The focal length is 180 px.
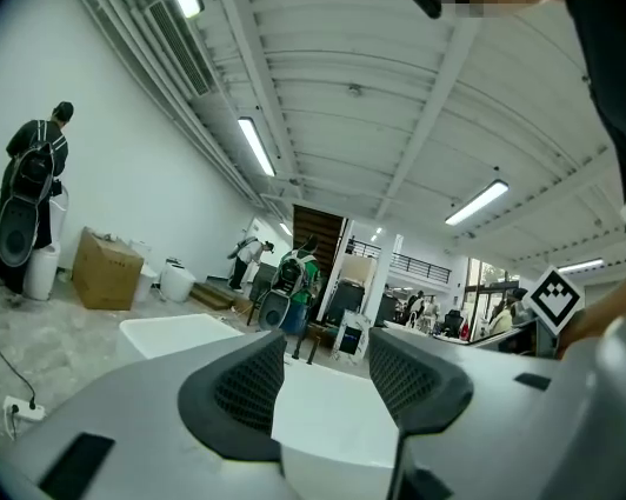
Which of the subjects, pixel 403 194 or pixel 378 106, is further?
pixel 403 194

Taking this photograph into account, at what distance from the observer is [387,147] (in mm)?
1916

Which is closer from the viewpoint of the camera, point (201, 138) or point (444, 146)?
point (444, 146)

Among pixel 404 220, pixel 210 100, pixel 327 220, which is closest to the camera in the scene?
pixel 210 100

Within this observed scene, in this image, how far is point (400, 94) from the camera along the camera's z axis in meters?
1.20

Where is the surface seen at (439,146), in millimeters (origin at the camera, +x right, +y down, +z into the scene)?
(1409, -1173, 1541)

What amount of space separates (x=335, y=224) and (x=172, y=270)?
11.752 ft

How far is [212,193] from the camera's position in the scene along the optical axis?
11.137 feet

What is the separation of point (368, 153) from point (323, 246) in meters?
3.07

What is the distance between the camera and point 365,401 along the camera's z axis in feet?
2.56

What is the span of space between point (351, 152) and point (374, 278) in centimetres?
228.0

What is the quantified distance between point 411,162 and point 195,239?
13.088 ft

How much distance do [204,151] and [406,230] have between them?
13.738ft

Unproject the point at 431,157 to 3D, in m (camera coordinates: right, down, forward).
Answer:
(1.424, -1.137, 1.739)

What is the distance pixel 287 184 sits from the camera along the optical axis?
3763 mm

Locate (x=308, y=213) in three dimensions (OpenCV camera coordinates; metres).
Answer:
(-0.108, -0.922, 4.416)

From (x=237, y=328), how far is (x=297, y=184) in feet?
8.43

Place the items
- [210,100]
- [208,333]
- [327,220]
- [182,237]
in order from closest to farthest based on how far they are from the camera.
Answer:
1. [208,333]
2. [210,100]
3. [182,237]
4. [327,220]

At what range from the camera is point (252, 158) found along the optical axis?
126.96 inches

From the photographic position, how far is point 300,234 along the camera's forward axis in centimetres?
494.4

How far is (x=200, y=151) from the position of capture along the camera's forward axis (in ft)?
8.86

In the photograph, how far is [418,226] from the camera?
3.44m

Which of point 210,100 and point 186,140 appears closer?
point 210,100
